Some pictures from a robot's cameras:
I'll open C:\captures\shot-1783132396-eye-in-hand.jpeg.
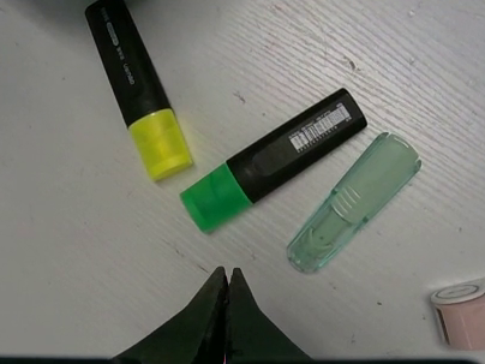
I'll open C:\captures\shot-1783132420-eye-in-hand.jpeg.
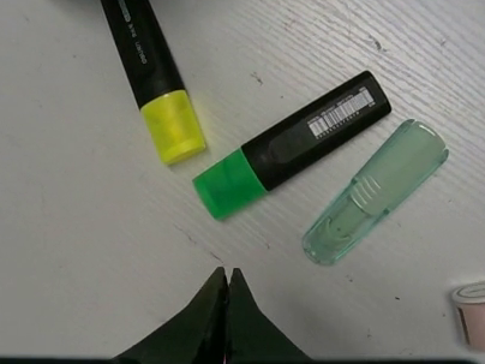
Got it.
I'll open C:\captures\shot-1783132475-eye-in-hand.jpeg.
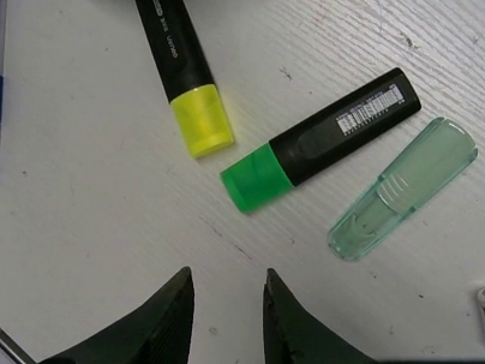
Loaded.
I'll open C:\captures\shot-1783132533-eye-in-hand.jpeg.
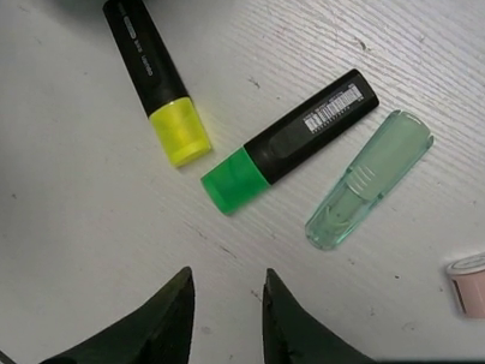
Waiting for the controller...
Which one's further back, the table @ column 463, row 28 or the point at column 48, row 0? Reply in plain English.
That's the point at column 48, row 0.
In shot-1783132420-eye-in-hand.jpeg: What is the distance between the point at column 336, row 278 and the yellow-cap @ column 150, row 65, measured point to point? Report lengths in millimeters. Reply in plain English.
Roughly 148mm.
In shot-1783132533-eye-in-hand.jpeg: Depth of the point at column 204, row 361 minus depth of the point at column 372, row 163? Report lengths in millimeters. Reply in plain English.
Just about 40mm.
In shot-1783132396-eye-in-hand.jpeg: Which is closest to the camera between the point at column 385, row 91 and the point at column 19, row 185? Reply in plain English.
The point at column 385, row 91 is nearer the lens.
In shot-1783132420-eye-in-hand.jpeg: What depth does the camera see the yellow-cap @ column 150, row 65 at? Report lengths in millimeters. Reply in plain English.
About 253mm from the camera.
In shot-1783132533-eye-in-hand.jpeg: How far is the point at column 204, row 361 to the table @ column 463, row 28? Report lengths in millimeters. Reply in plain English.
Estimated: 240mm.
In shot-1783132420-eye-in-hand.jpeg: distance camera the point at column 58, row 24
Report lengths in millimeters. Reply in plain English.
It's about 281mm away.
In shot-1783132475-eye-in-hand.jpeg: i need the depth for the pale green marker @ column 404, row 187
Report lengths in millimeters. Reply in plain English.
Approximately 227mm.
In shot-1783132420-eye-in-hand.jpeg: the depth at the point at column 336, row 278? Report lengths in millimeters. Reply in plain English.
Somewhere near 245mm.
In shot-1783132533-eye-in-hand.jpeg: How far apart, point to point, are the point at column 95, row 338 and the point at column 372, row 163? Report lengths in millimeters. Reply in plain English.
Just about 187mm.
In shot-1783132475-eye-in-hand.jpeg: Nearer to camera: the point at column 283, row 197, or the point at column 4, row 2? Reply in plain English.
The point at column 283, row 197, by the look of it.
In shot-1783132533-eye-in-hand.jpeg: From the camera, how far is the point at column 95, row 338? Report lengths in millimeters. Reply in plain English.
Close to 89mm.
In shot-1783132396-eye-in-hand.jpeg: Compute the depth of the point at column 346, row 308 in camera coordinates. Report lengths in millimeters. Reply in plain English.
About 252mm.
